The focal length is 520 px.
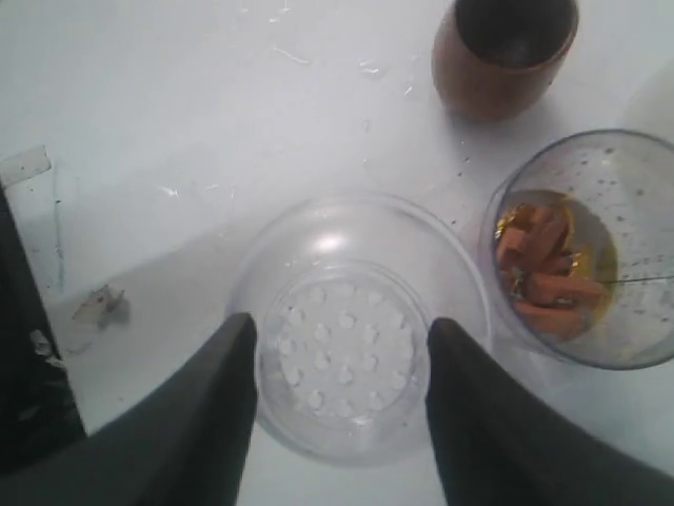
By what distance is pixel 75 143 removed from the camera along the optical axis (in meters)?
0.37

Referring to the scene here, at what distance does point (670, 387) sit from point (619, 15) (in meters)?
0.24

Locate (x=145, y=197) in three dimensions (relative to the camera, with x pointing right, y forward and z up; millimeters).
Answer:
(-130, 357, 22)

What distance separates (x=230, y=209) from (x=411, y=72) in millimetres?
154

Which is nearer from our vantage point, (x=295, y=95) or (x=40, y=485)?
(x=40, y=485)

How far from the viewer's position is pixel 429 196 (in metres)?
0.34

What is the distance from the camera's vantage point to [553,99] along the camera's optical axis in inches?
13.48

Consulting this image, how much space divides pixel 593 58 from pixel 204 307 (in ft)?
0.99

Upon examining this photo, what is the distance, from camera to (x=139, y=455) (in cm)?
6.7

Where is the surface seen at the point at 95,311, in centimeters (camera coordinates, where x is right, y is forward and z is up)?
(-15.8, 34.5, -5.3)

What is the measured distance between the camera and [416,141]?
34.6 centimetres

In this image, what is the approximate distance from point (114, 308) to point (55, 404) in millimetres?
69

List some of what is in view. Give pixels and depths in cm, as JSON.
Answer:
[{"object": "brown-gold cup", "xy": [504, 53], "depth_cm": 32.0}, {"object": "lid", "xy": [358, 317], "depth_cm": 11.1}]

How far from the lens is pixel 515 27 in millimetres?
305

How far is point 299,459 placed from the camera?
65 millimetres

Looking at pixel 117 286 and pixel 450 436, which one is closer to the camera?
pixel 450 436

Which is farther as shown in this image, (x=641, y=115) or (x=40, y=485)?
(x=641, y=115)

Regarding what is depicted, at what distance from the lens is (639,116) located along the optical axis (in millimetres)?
333
